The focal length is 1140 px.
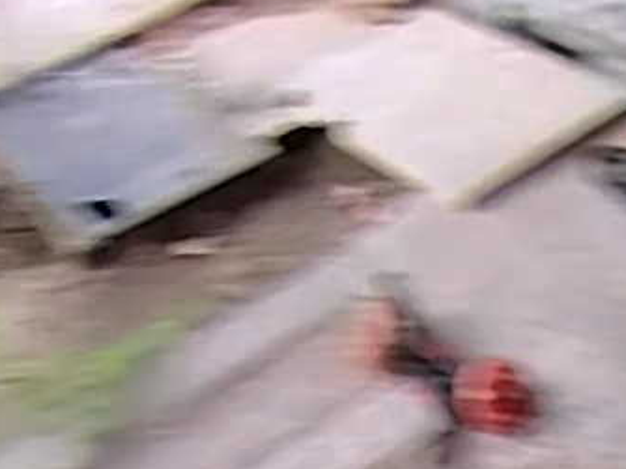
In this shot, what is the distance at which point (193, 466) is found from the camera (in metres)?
1.67

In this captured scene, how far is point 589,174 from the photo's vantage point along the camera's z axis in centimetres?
193.9

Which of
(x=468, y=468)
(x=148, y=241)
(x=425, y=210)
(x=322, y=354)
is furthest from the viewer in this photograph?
(x=148, y=241)

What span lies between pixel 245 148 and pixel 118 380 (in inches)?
22.44

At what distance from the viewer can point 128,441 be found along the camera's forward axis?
1741 millimetres

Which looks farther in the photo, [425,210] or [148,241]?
[148,241]

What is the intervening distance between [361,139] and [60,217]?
604mm

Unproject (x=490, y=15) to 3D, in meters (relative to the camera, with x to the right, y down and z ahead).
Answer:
(0.356, -0.438, 2.263)

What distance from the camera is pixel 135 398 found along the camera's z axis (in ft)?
5.96

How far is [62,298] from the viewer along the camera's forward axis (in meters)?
2.12

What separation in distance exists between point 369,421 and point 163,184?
84.3 cm

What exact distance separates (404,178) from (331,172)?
159 millimetres

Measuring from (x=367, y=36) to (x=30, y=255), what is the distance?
83.9cm

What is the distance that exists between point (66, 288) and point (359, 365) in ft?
2.19

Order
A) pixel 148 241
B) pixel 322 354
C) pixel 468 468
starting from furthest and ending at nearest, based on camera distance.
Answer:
1. pixel 148 241
2. pixel 322 354
3. pixel 468 468

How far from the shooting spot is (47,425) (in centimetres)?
178.0

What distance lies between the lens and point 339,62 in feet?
7.75

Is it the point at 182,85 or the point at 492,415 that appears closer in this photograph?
the point at 492,415

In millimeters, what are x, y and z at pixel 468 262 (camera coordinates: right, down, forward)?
(249, 45, 1818)

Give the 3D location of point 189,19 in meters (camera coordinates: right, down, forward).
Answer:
(-0.275, -0.480, 2.532)

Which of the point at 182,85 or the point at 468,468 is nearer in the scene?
the point at 468,468

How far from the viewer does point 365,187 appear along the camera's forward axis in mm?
2197

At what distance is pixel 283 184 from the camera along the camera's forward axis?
2237 mm
